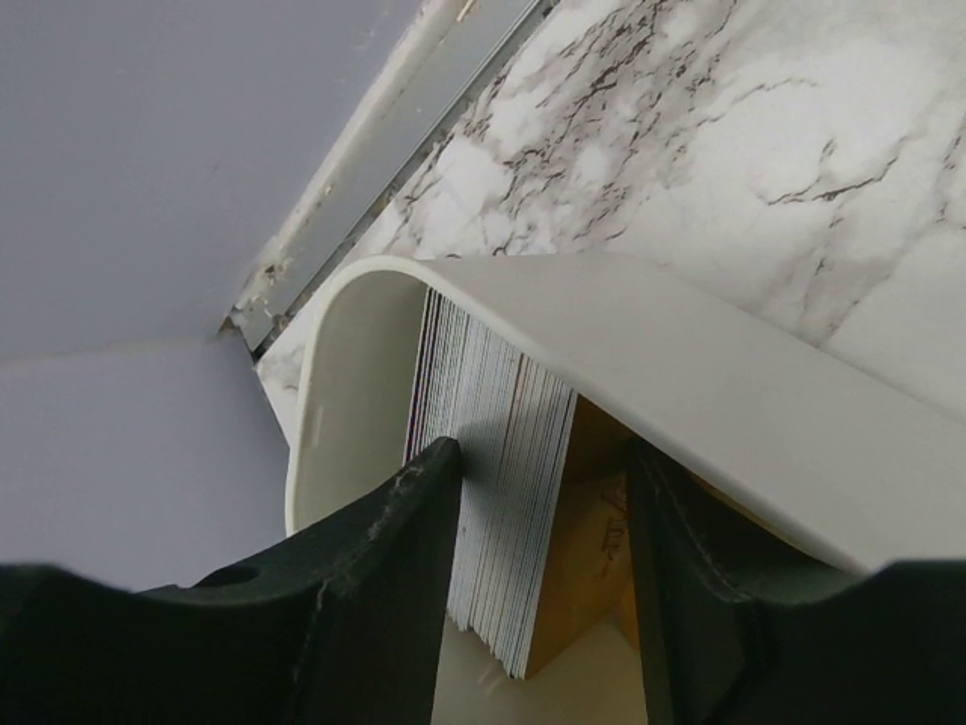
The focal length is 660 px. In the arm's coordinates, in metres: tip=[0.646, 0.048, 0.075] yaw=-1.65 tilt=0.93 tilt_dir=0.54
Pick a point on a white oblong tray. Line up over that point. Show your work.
White oblong tray: at (877, 482)
Where the gripper would land: (548, 452)
Gap right in the image ≈ 0.071 m
Gap up in the image ≈ 0.009 m (as if seen from straight overhead; perspective puts the point's pixel below the landing spot)
Image right, in the arm's axes = (cos(yaw), sin(yaw)) = (cos(-1.65), sin(-1.65)) = (-0.079, -0.997)
Image up, in the arm's axes = (-sin(yaw), cos(yaw)) = (0.997, -0.079)
Move = gap right * image right + gap up * image up = 0.071 * (-0.079, -0.997) + 0.009 * (0.997, -0.079) = (0.003, -0.071) m
Goal = tip + move = (0.646, 0.048) + (0.003, -0.071) = (0.649, -0.023) m
Length of the move = sqrt(0.003^2 + (-0.071)^2) = 0.071 m
Lined up to begin with (within 0.02 m)? 0.071 >= 0.02, so no
